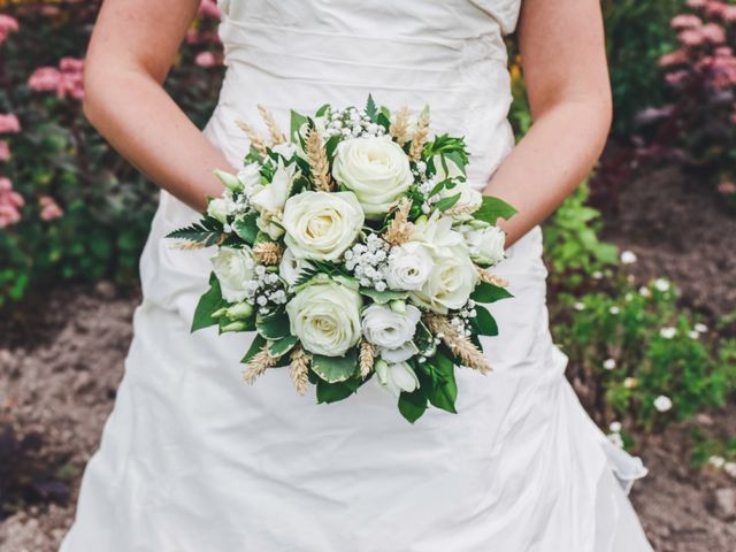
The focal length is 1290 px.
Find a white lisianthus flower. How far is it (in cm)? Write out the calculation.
Pixel: (445, 266)
Endpoints: (435, 213), (450, 308)
Span in the image = sqrt((450 - 435)^2 + (308 - 213)^2) = 96 px
Actual span: about 7.8 cm
Distance from the camera = focal length * actual span / span in the image = 1290 * 7.8 / 96 = 104.8 cm
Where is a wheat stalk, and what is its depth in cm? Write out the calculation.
Pixel: (458, 343)
Endpoints: (426, 314), (488, 372)
Span in the image = sqrt((488 - 426)^2 + (372 - 314)^2) = 85 px
Actual span: about 7.0 cm
Distance from the camera = focal length * actual span / span in the image = 1290 * 7.0 / 85 = 106.2 cm
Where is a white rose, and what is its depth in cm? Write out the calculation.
Pixel: (321, 224)
Endpoints: (286, 234), (362, 213)
Span in the image = sqrt((362 - 286)^2 + (234 - 213)^2) = 79 px
Actual span: about 6.2 cm
Distance from the camera = focal length * actual span / span in the image = 1290 * 6.2 / 79 = 101.2 cm
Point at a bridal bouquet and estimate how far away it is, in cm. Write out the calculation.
Pixel: (354, 255)
Endpoints: (216, 173), (489, 366)
Span in the image = sqrt((489 - 216)^2 + (366 - 173)^2) = 334 px
Actual span: about 27.3 cm
Distance from the camera = focal length * actual span / span in the image = 1290 * 27.3 / 334 = 105.4 cm
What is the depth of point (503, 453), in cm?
127.2
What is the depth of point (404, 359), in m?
1.057
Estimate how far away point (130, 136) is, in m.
1.251
